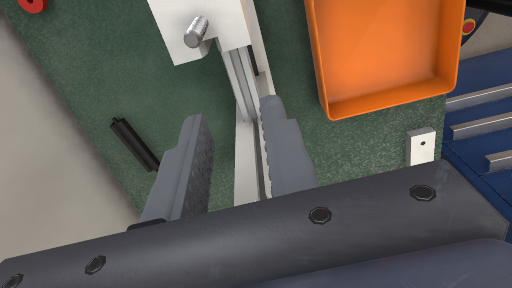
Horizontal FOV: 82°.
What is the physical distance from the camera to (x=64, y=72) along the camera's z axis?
0.39 metres

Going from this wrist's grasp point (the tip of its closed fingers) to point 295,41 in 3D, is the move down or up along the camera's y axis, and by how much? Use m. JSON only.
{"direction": "up", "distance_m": 0.118}

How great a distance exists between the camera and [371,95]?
409 mm

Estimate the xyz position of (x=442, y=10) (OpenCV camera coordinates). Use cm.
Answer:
(22.1, -15.8, 35.2)

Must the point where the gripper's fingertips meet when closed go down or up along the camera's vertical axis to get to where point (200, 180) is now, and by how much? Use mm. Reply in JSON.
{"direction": "down", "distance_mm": 26}

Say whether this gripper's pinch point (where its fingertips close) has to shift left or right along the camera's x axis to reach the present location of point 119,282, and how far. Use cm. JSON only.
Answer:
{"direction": "left", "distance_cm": 1.7}

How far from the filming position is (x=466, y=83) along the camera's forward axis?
42.37 inches

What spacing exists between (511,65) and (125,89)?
4.385 ft

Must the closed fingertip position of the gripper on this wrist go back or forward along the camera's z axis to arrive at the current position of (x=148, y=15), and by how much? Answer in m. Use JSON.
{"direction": "forward", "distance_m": 0.198}

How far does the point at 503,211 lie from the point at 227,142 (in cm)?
62.0

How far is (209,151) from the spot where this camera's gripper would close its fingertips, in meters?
0.02

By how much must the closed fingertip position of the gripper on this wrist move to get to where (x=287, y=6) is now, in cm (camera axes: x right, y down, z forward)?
(4.8, -15.2, 19.9)

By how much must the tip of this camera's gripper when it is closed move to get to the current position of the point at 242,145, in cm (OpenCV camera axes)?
(0.0, 1.3, 8.4)

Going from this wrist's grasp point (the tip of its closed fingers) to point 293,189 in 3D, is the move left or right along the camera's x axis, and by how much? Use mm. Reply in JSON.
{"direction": "right", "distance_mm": 21}

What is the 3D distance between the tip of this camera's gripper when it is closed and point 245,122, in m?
0.12

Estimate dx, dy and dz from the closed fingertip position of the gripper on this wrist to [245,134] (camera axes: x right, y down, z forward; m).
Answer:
(0.002, 0.004, 0.097)

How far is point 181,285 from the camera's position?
0.06 m

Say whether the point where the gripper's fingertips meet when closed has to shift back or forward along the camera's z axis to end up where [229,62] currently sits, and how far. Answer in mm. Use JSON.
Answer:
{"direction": "forward", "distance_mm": 82}

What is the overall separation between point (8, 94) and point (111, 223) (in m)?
0.23

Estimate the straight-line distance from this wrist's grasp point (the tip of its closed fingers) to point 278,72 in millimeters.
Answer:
260
